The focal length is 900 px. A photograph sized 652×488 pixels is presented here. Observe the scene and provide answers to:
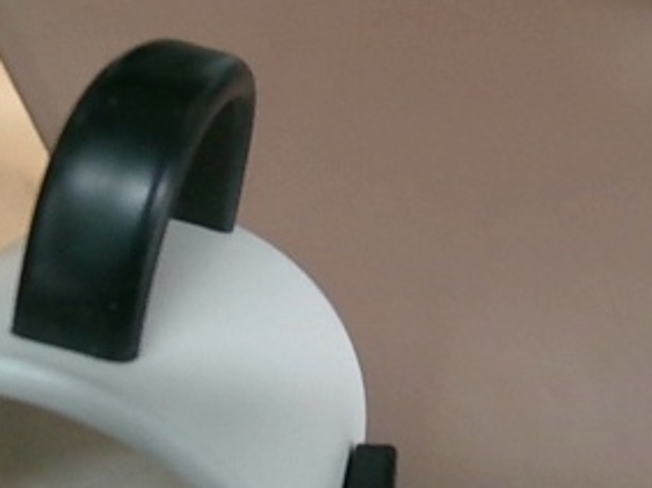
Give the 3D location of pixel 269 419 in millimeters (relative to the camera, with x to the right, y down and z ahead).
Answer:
(-8, 25, 129)

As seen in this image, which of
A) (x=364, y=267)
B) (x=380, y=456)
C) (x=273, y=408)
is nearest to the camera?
(x=273, y=408)

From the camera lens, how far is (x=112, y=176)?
109 mm

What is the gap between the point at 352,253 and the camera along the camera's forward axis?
1.629 ft

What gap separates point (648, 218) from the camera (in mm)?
562

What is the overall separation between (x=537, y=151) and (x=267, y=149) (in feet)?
0.559

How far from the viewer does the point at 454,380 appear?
506mm

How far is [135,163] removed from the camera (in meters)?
0.109

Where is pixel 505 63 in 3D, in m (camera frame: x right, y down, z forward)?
(0.111, -0.112, 0.542)

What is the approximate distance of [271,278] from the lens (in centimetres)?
16.0

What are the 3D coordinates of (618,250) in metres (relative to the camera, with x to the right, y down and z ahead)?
(0.184, 0.004, 0.551)

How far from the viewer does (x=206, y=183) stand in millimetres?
156

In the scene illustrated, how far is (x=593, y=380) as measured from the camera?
1.752ft

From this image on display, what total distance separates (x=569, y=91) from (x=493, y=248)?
118mm

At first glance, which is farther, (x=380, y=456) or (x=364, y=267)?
(x=364, y=267)

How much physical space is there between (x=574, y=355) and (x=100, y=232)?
1.522 ft

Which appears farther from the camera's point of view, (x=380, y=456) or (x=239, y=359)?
(x=380, y=456)

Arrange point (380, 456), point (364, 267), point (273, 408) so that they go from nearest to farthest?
point (273, 408) < point (380, 456) < point (364, 267)

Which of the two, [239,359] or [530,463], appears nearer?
[239,359]

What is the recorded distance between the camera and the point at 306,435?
0.136m

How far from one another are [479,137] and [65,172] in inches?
17.39

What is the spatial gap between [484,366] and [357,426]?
1.190 ft
